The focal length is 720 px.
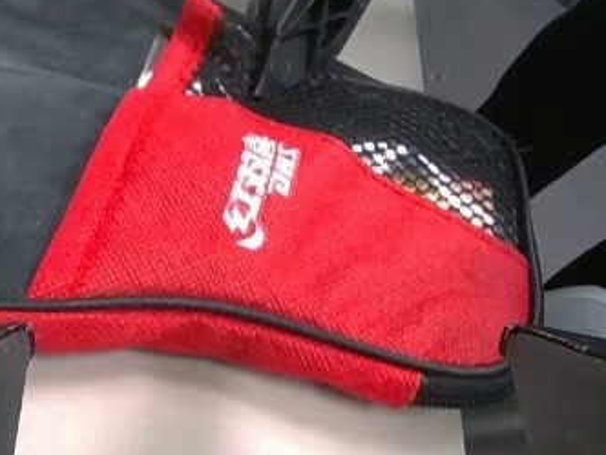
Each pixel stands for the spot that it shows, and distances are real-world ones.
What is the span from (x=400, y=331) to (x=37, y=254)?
0.309ft

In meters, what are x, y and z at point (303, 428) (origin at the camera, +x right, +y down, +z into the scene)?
(0.000, 0.052, 0.183)

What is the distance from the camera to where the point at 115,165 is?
19.0cm

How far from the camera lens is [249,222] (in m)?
0.193

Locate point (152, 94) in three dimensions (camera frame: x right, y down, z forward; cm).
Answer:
(-4.5, -4.0, 21.5)

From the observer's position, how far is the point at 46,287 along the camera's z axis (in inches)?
6.38

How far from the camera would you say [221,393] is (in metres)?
0.182

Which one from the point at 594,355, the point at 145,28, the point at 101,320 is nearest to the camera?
the point at 594,355

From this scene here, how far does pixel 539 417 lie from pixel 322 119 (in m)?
0.154

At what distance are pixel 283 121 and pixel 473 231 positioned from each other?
0.067 metres

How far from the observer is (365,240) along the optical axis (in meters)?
0.206

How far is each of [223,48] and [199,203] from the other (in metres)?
0.072

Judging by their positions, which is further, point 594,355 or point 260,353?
point 260,353

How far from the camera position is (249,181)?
20.3cm

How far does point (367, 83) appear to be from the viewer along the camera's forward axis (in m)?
0.260

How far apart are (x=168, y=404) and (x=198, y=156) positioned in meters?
0.070

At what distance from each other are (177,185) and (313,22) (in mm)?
77

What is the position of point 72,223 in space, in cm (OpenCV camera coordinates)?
(-5.7, -0.1, 17.4)

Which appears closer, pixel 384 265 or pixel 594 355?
pixel 594 355

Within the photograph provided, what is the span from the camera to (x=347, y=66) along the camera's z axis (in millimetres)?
264

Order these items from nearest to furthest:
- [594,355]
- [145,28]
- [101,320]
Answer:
1. [594,355]
2. [101,320]
3. [145,28]

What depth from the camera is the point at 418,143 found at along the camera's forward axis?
0.245m

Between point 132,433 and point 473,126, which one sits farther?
point 473,126
